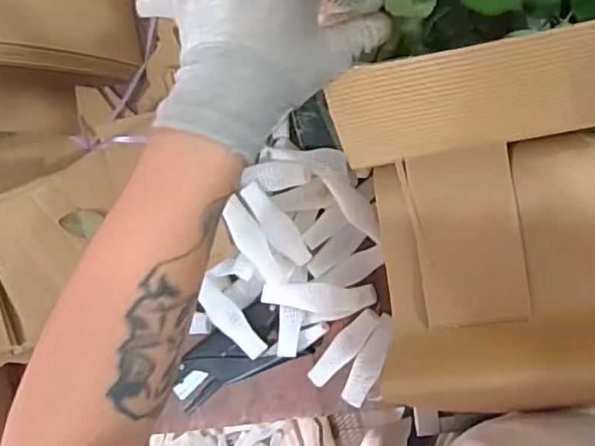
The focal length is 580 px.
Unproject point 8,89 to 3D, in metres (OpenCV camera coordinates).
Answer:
(-0.269, -0.126, 0.593)

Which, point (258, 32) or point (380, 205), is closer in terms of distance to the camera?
point (258, 32)

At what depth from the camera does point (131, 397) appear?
1.054 ft

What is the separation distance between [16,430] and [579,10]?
1.343 ft

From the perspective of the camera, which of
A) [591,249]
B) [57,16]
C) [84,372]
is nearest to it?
[84,372]

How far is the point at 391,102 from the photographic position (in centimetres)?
36.0

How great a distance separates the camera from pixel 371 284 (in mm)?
557

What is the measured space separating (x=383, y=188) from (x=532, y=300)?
0.147 m

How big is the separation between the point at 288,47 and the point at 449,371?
27.1cm

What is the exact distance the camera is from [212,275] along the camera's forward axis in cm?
59.9

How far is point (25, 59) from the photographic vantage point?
57.9cm

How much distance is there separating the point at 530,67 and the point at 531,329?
198 mm

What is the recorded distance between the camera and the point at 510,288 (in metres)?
0.428

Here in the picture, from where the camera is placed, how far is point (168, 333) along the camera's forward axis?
0.327m

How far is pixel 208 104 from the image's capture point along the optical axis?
1.016 ft

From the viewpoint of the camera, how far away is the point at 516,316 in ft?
1.392

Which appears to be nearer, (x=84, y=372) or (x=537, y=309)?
(x=84, y=372)

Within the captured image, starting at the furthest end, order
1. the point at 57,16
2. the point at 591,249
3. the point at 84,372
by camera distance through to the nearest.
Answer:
the point at 57,16
the point at 591,249
the point at 84,372

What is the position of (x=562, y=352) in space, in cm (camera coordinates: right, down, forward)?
(19.3, 9.5, 39.9)

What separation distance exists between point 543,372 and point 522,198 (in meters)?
0.131

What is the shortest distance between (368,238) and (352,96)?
0.223 m

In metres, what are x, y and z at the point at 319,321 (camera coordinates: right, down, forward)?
(0.022, 0.098, 0.573)

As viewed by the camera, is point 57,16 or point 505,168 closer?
point 505,168
